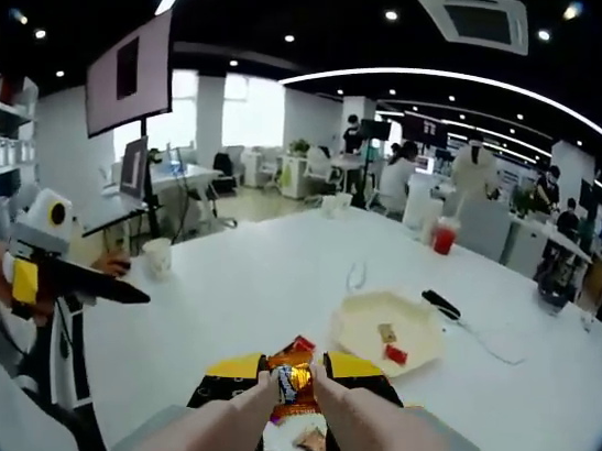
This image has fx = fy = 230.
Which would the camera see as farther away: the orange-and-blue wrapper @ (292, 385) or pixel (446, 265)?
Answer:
Pixel (446, 265)
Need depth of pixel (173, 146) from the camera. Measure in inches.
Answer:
About 159.6 inches
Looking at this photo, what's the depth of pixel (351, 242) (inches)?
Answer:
About 30.6 inches
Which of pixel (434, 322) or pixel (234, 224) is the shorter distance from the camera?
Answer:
Pixel (434, 322)
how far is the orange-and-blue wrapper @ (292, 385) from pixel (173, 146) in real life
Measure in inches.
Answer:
About 197.7 inches
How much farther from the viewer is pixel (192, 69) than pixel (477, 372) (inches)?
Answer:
About 133.0 inches
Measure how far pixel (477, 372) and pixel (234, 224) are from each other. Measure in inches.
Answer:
About 110.4 inches
